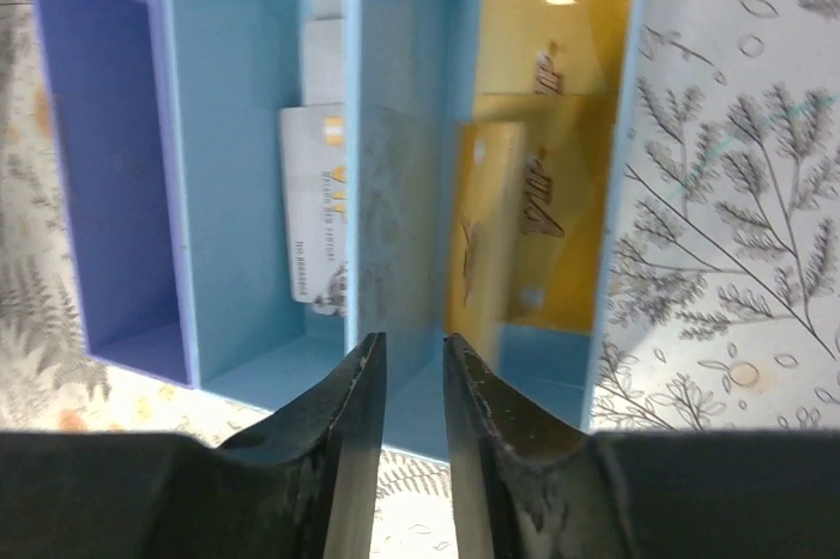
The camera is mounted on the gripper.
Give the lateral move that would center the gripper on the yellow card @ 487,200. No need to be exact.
3 centimetres right
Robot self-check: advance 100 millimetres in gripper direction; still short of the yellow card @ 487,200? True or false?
False
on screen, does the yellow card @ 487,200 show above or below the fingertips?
Above
